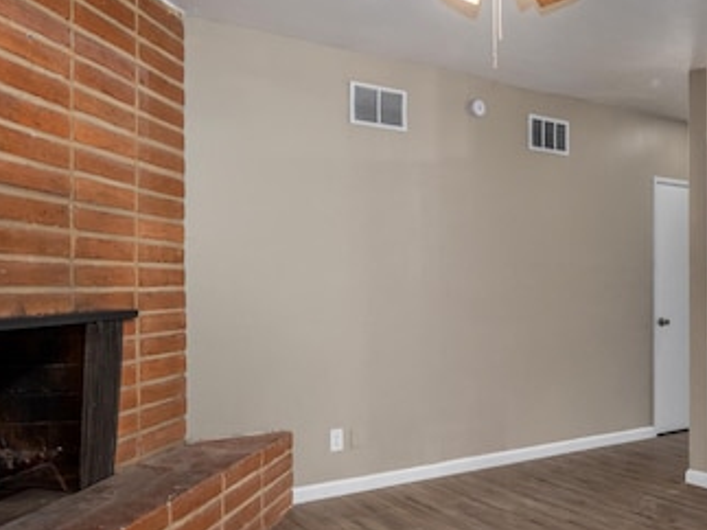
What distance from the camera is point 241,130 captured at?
3523mm

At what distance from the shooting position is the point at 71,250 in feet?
8.45

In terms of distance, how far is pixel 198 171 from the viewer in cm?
342

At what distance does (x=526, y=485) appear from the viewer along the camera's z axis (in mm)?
3954

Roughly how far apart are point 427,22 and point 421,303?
1.62 metres

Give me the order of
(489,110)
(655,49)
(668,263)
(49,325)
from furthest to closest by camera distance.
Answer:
(668,263)
(489,110)
(655,49)
(49,325)

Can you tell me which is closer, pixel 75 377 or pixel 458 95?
pixel 75 377

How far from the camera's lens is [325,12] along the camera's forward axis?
3.22 m

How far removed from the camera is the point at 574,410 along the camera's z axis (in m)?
4.71

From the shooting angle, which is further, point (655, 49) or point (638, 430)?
point (638, 430)

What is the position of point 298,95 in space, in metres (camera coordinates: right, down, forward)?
(-0.29, -0.93, 3.66)

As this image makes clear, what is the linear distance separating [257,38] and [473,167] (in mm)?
1581

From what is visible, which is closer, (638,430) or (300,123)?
(300,123)

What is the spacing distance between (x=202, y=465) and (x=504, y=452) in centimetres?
221

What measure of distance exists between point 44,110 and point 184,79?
1.04m

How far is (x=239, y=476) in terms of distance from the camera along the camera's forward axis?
298cm

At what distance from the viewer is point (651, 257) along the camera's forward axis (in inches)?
201

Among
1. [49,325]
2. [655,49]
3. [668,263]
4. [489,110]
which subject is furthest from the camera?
[668,263]

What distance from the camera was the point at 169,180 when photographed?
10.6ft

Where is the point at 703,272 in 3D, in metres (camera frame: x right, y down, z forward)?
(2.10, 0.04, 3.94)

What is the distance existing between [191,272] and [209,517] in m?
1.21

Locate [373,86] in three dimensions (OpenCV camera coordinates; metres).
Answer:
(0.12, -1.04, 3.89)

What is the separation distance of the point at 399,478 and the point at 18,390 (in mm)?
2249
